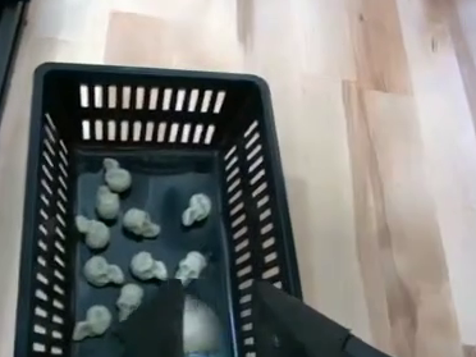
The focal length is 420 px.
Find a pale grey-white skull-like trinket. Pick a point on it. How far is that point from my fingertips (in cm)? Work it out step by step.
Where the fingertips would meet: at (219, 298), depth: about 11.0 cm
Pale grey-white skull-like trinket: at (200, 328), depth: about 21.1 cm
Ahead = object depth - fingertip depth = 21.1 - 11.0 = 10.1 cm
Right of the fingertips: about -0.1 cm
Down from the fingertips: about 3.3 cm
Distance = sqrt(ahead^2 + right^2 + down^2) = sqrt(10.1^2 + (-0.1)^2 + 3.3^2) = 10.6 cm
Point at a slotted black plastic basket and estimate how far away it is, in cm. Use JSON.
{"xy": [56, 196], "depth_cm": 19.9}
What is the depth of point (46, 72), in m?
0.188
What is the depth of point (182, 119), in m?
0.225
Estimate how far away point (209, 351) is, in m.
0.207
